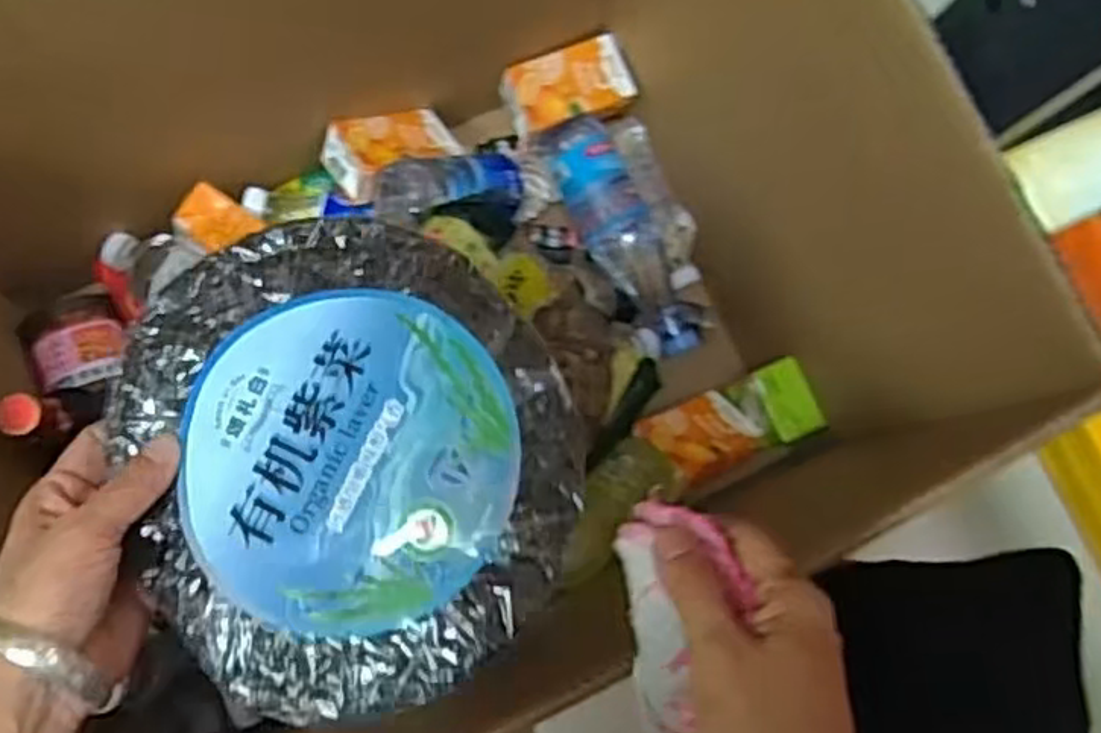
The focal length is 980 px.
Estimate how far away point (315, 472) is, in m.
0.394
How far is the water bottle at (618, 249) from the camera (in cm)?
88.7
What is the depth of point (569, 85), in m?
0.896
